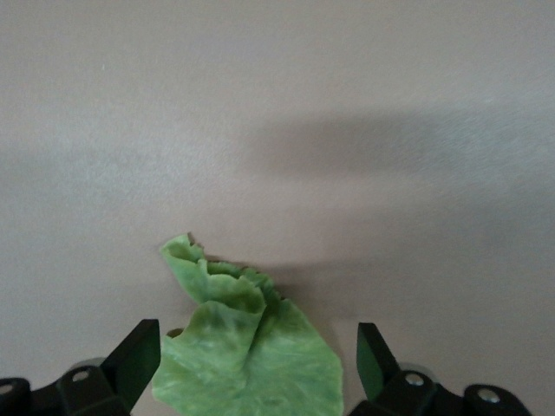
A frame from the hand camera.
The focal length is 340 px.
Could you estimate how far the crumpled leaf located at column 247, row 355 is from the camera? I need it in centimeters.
Looks like 19.8 cm.

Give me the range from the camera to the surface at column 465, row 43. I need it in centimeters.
About 17.3 cm from the camera.

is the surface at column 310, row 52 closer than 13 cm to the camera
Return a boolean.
False

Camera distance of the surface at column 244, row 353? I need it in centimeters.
About 19.0 cm.

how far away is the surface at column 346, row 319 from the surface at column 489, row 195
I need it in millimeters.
Looks like 107 mm.

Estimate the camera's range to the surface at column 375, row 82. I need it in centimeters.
Depth: 17.7 cm.

